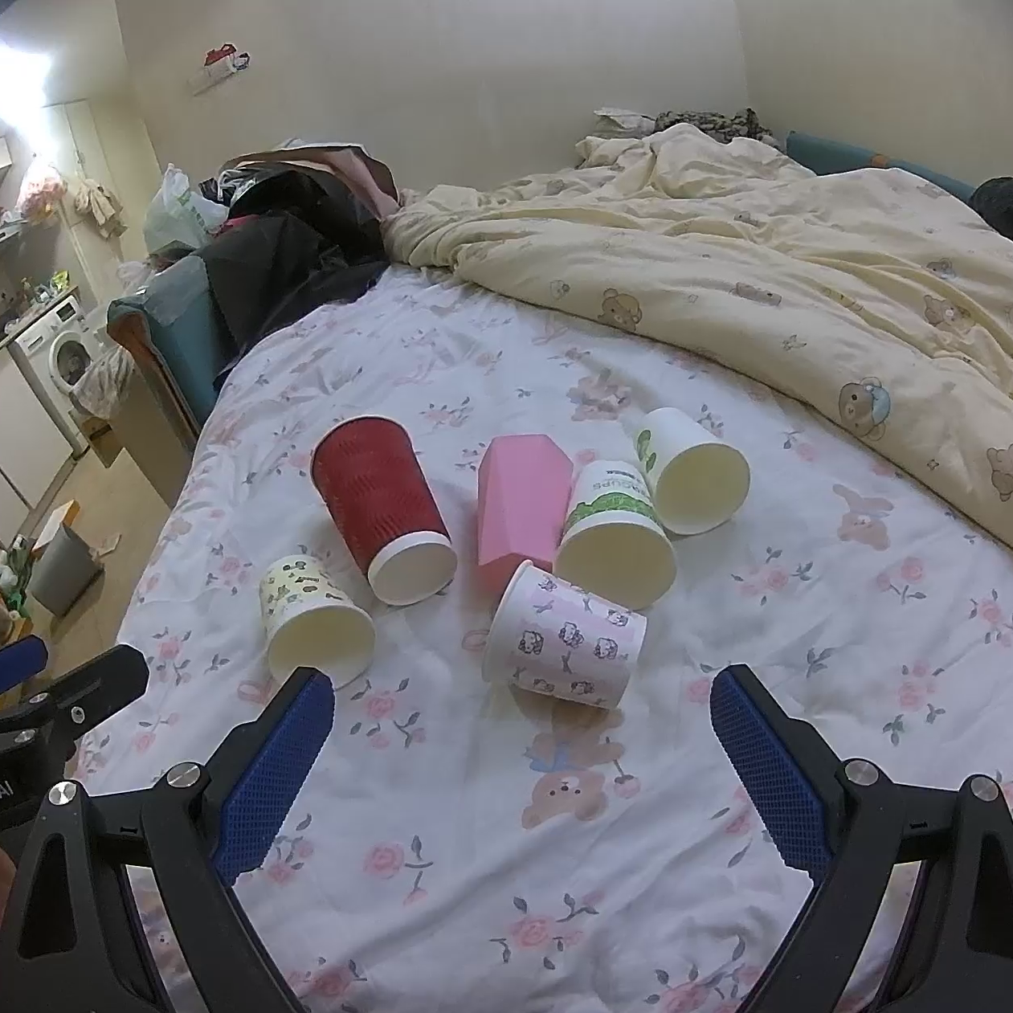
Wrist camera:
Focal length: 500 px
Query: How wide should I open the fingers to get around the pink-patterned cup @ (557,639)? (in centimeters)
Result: ~7.2 cm
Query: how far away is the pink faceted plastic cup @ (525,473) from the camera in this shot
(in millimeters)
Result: ~317 mm
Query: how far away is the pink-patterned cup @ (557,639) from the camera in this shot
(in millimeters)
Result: ~233 mm
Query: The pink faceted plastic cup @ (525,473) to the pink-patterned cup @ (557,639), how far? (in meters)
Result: ~0.124 m
